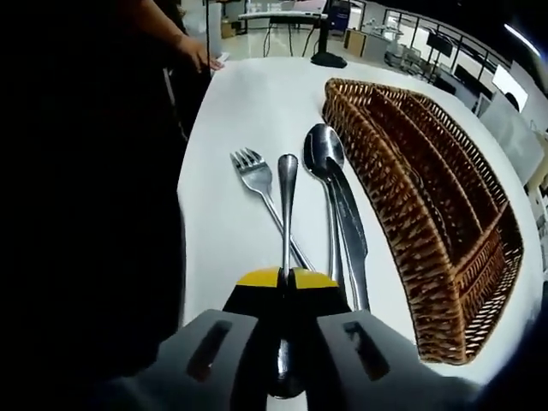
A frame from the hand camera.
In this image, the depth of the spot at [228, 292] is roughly 11.3 cm.
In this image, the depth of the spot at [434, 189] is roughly 15.1 cm.
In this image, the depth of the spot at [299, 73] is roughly 33.8 cm.
